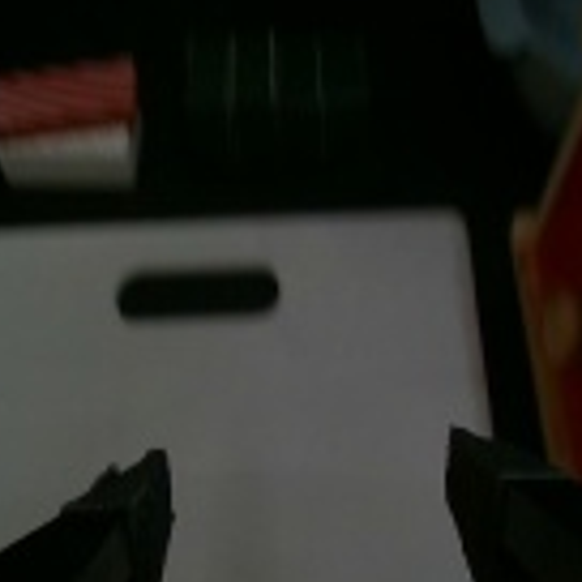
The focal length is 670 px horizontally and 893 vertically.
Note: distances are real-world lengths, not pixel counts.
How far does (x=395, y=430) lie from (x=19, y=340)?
188 mm

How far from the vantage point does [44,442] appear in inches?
11.94

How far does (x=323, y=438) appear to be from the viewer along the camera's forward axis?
0.997ft

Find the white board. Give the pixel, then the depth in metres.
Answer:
(198, 425), 0.308 metres

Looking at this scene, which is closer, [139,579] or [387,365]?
[139,579]

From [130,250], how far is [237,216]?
58mm

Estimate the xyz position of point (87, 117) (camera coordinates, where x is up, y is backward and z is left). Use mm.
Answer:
(69, -362, 108)

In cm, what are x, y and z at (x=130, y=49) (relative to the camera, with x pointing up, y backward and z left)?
(11.2, -42.8, 10.0)

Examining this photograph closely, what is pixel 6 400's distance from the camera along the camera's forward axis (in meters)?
0.314

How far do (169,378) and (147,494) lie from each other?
19.9 cm

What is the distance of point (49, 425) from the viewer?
0.308 m

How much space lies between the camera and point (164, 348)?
327 mm

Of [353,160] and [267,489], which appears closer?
[267,489]

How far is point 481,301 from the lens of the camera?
33.6 cm

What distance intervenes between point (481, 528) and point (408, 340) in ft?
0.664

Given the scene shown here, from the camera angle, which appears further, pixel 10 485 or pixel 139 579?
pixel 10 485

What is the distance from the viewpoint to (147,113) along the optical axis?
401 mm

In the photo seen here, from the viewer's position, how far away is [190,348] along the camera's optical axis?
1.072 ft
